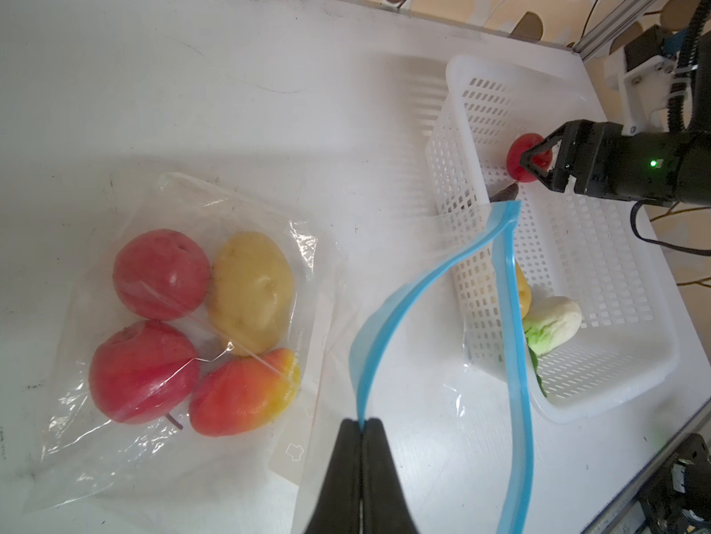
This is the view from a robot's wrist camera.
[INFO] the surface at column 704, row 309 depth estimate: 23.3 in.
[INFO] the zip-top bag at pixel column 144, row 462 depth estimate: 8.7 in.
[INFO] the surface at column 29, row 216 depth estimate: 9.1 in.
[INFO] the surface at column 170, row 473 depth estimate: 8.9 in.
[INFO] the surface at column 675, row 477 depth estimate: 16.2 in.
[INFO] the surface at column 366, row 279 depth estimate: 12.7 in.
